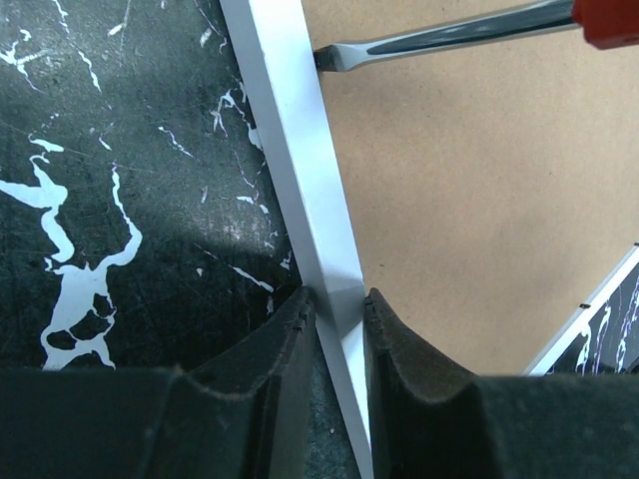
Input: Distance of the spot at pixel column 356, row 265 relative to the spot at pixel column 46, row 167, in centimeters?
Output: 9.2 cm
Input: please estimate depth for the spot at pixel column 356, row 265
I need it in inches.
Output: 5.8 in
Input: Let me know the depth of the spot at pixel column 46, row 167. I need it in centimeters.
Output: 9.9 cm
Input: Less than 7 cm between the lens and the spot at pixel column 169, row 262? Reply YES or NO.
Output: NO
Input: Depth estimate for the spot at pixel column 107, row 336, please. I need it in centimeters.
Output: 11.4 cm
